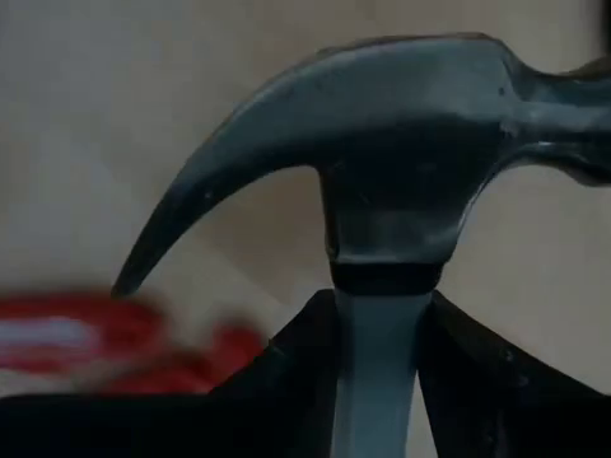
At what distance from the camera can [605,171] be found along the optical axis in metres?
0.065

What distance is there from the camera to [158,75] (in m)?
0.136

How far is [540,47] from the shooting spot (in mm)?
136

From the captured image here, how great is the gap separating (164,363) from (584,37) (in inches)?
7.41

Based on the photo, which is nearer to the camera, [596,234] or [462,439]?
[462,439]

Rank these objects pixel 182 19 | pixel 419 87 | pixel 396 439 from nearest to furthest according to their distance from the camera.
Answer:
pixel 419 87, pixel 396 439, pixel 182 19

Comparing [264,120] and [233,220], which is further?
[233,220]

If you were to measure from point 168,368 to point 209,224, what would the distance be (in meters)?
0.055

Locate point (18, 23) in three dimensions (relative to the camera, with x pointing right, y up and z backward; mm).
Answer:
(-87, 63, -133)

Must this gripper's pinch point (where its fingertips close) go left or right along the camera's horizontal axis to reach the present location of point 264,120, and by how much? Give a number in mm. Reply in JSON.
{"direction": "left", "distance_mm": 26}

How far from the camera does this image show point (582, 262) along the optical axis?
0.152 meters

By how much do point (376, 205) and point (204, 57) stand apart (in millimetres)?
93

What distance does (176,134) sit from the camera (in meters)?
0.140

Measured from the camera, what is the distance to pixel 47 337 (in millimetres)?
138

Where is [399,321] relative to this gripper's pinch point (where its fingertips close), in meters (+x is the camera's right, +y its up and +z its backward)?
(0.000, 0.000, 0.024)

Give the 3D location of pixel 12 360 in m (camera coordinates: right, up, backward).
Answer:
(-0.094, -0.043, -0.140)

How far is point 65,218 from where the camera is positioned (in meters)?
0.145

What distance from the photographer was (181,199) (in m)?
0.077

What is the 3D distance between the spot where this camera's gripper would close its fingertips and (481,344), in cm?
3.9

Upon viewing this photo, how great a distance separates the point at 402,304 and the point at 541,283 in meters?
0.101

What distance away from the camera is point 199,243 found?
14.8cm

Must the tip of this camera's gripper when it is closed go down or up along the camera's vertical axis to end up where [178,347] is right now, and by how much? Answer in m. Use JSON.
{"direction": "down", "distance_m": 0.024}

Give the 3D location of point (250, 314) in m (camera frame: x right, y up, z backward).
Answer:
(-0.020, -0.031, -0.153)

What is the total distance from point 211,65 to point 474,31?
8.7cm

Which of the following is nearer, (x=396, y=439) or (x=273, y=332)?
(x=396, y=439)

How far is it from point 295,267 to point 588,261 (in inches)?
4.45

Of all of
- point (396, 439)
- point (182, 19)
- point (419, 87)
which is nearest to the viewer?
point (419, 87)
